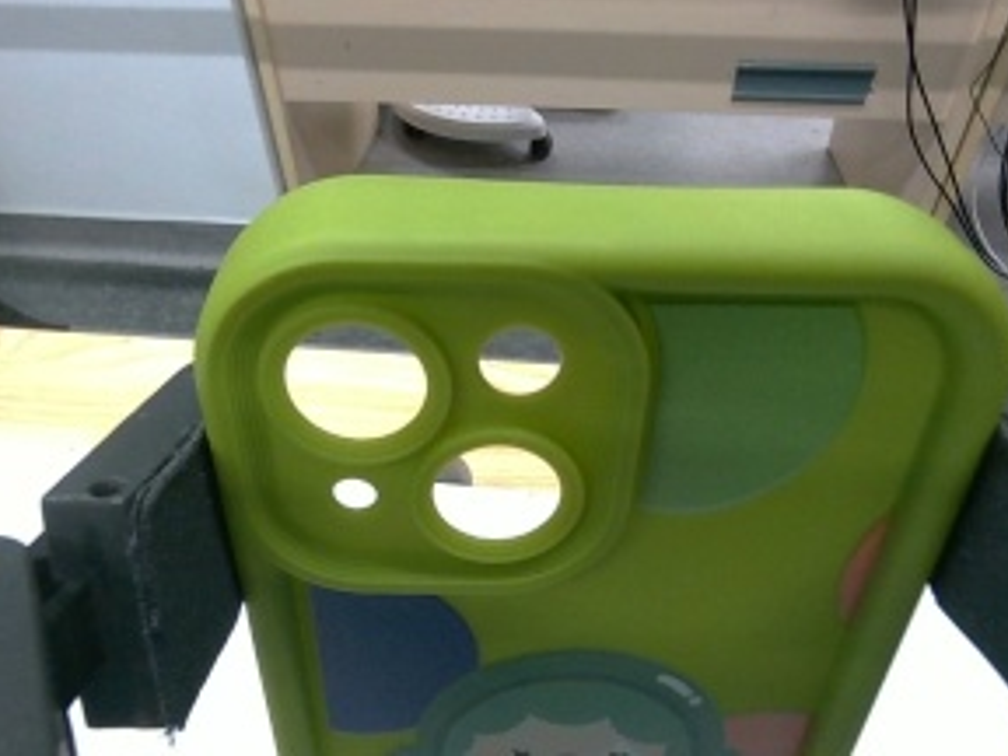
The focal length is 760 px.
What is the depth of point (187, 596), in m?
0.070
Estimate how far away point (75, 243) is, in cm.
158.6
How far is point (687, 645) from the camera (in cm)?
7.7
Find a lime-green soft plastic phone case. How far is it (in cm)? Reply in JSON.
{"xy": [771, 330], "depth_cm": 5.9}
